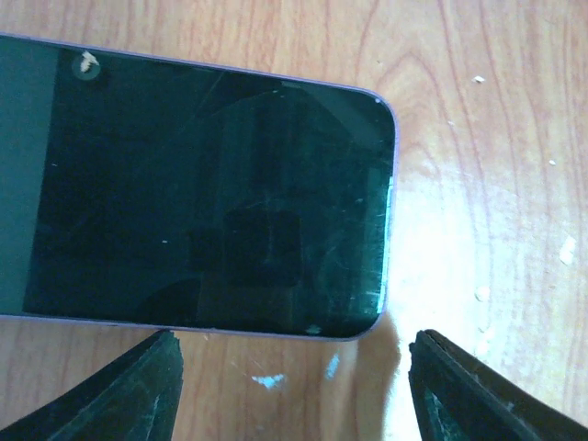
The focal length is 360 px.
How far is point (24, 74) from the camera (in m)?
0.092
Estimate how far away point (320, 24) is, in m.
0.111
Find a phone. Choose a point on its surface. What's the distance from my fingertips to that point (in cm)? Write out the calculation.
Where the fingertips would meet: at (296, 353), depth: about 9.5 cm
Phone: at (180, 195), depth: about 9.4 cm
Forward = object depth - fingertip depth = 9.4 - 9.5 = -0.1 cm
Right of the fingertips: about -3.0 cm
Down from the fingertips: about -4.2 cm
Straight-line distance = sqrt(forward^2 + right^2 + down^2) = sqrt((-0.1)^2 + (-3.0)^2 + (-4.2)^2) = 5.2 cm
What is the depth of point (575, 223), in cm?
11.4
